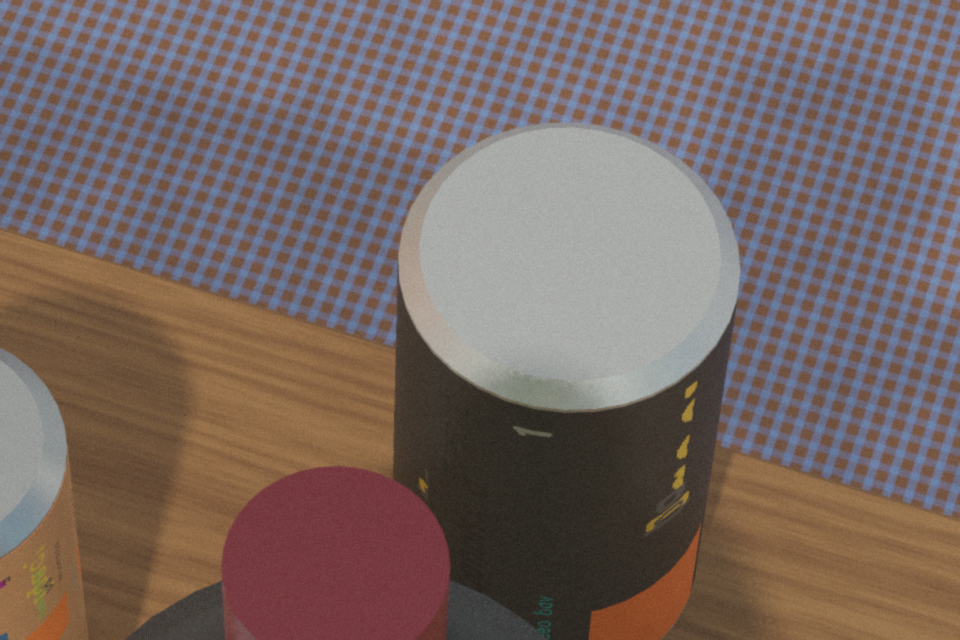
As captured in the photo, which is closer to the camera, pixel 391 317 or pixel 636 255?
pixel 636 255

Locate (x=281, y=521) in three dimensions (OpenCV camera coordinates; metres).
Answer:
(-0.026, 0.027, 0.549)

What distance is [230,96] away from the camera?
2011mm

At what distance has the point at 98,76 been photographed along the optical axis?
2.02 meters

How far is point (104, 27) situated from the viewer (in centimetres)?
203.1

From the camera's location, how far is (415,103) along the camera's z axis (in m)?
2.01

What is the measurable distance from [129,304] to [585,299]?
0.563ft

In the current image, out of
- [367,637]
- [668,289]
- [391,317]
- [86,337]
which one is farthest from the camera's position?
[391,317]

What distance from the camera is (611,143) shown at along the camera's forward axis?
0.81 meters

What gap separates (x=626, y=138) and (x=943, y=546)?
14.5 cm

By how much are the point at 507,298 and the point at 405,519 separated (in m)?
0.24

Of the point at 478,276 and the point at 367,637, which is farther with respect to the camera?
the point at 478,276

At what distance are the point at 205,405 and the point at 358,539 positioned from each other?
375 mm

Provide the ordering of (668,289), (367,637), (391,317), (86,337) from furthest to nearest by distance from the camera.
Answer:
1. (391,317)
2. (86,337)
3. (668,289)
4. (367,637)

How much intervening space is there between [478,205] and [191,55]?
1233 millimetres

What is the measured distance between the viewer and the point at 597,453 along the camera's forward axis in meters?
0.80

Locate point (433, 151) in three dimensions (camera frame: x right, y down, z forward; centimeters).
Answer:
(-2.2, -8.1, 199.7)

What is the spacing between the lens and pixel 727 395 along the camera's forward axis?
1930mm

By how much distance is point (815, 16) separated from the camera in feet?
6.71

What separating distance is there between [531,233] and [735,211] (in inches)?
46.84

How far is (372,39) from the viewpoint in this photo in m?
2.03

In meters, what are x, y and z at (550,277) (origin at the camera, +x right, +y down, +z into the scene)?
(0.013, -0.008, 0.795)

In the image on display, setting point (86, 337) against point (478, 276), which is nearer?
point (478, 276)
